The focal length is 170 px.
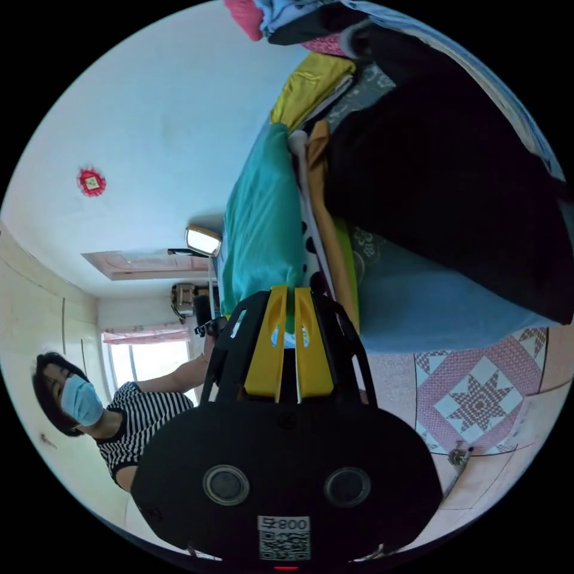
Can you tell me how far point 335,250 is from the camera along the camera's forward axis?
0.633 ft

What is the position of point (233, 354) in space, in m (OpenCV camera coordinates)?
(-0.025, 0.029, 0.070)

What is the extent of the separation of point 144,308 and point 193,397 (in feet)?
7.521

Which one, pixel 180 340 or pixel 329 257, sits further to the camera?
pixel 180 340

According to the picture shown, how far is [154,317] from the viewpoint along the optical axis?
2.889m

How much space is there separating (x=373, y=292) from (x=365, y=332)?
57 millimetres

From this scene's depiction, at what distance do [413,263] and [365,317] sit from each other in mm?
92

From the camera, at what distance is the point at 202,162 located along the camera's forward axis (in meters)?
0.770

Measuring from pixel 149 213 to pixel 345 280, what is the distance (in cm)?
157.8

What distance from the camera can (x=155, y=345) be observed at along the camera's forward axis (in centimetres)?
288.6

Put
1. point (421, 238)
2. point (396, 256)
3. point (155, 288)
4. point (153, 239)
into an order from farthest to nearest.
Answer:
point (155, 288) → point (153, 239) → point (396, 256) → point (421, 238)

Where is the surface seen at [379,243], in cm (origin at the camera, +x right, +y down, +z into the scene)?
(11.3, -5.9, 18.4)

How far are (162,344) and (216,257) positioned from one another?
279.8 centimetres

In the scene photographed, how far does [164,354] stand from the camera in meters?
2.966

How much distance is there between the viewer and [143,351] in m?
2.708

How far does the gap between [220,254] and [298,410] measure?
1.757 meters

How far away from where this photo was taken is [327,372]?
2.57 inches

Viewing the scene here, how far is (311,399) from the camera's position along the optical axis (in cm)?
5.8

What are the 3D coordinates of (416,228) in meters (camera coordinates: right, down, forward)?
(0.122, -0.059, 0.125)

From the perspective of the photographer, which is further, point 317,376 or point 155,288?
point 155,288

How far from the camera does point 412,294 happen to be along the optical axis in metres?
0.154

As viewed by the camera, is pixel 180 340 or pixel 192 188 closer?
pixel 192 188

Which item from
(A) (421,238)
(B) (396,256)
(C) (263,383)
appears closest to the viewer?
(C) (263,383)
